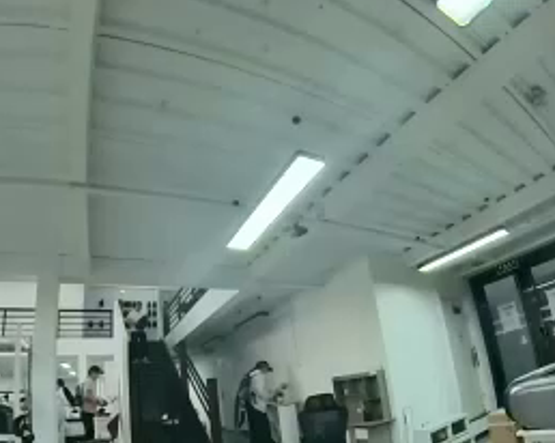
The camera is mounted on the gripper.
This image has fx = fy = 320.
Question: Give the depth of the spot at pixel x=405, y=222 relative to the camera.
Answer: Depth: 363.3 centimeters.

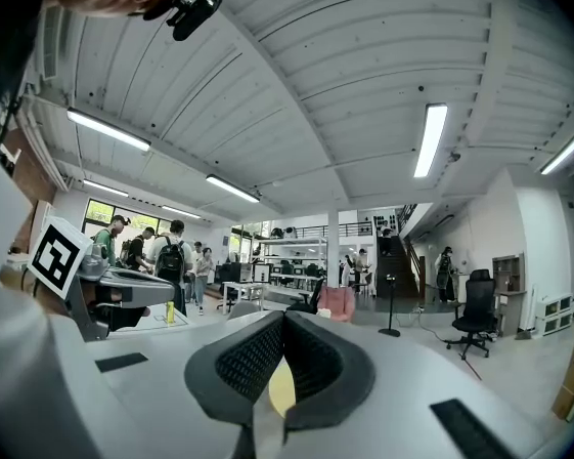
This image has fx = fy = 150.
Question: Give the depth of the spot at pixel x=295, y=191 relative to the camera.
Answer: Depth: 344.7 centimeters.

